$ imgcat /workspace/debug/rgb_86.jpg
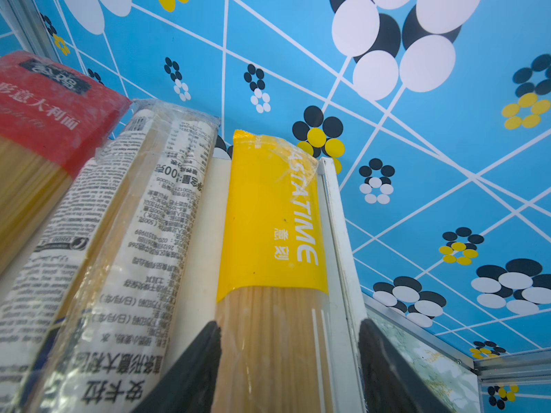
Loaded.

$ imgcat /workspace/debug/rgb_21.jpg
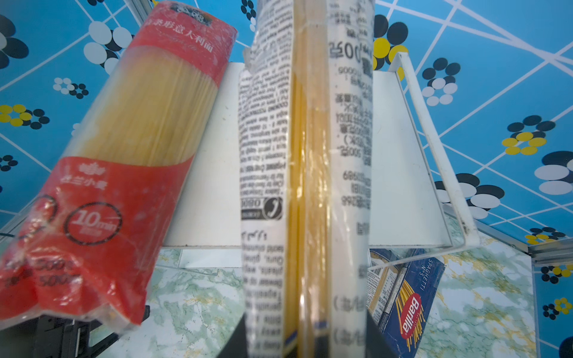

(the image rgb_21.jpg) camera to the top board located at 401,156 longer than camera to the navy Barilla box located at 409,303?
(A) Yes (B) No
(B)
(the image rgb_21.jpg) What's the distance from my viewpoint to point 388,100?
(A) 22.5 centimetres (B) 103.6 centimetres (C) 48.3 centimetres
(A)
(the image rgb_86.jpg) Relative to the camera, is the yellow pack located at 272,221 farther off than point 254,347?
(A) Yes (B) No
(A)
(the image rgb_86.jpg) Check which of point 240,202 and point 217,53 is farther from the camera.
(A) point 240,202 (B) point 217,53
(B)
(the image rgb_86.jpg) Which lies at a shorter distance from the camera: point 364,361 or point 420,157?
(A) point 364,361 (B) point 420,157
(A)
